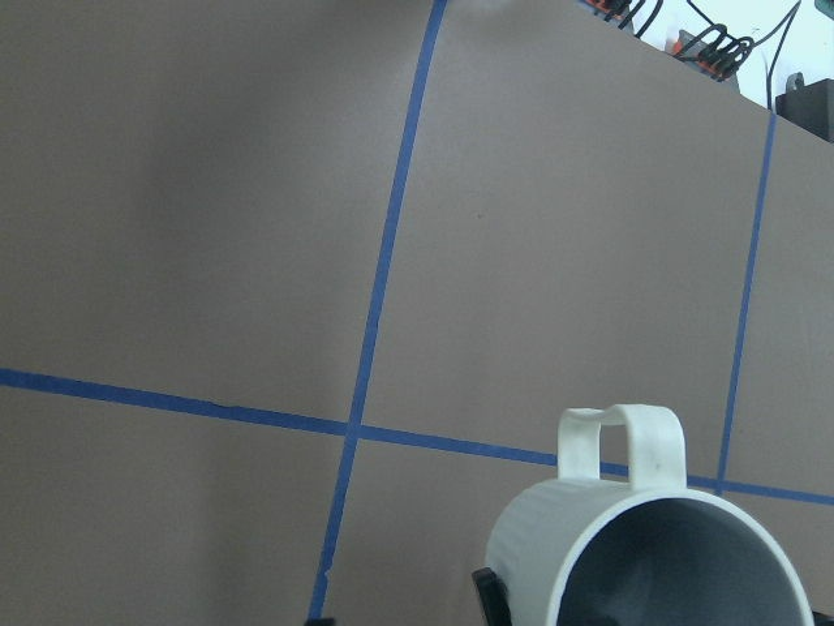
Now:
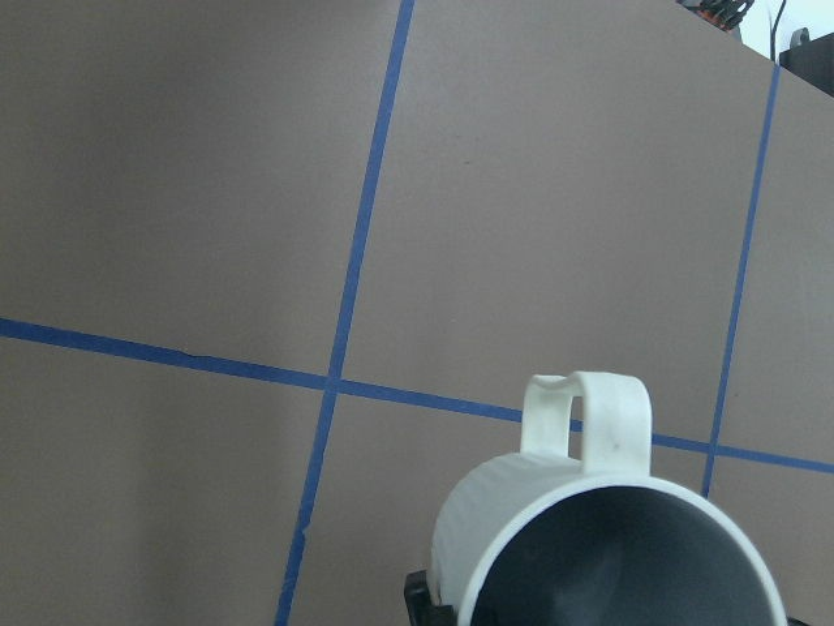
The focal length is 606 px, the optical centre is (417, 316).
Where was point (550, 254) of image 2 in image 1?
[559, 301]
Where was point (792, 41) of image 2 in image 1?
[788, 85]
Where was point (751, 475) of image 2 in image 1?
[757, 510]
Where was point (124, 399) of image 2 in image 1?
[158, 449]
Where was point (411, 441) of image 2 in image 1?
[428, 483]
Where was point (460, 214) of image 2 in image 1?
[473, 265]
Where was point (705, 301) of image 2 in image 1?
[709, 342]
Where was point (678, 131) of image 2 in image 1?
[679, 179]
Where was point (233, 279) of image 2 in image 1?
[261, 332]
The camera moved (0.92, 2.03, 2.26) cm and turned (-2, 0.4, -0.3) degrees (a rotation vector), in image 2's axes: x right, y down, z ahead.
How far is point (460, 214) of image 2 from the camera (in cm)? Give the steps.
Match in image 1: (473, 265)
Lens distortion: small
With the camera's turn undone = (473, 265) rotated by (2, -0.4, 0.3) degrees = (469, 244)
Disparity in y = 244 − 214 = 30 px
Pixels from centre = 244 − 316 = -72 px
Depth = (focal length × move down − pixels from centre × move ahead) ÷ disparity = (606 × 2.03 − (-72) × 2.26) ÷ 30 = (1230.18 − (-162.72)) ÷ 30 = 1392.9 ÷ 30 = 46.4 cm
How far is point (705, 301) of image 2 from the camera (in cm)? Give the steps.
Match in image 1: (709, 342)
Lens distortion: small
With the camera's turn undone = (709, 342) rotated by (2, -0.4, 0.3) degrees = (703, 322)
Disparity in y = 322 − 301 = 21 px
Pixels from centre = 322 − 316 = 6 px
Depth = (focal length × move down − pixels from centre × move ahead) ÷ disparity = (606 × 2.03 − 6 × 2.26) ÷ 21 = (1230.18 − 13.56) ÷ 21 = 1216.62 ÷ 21 = 57.9 cm
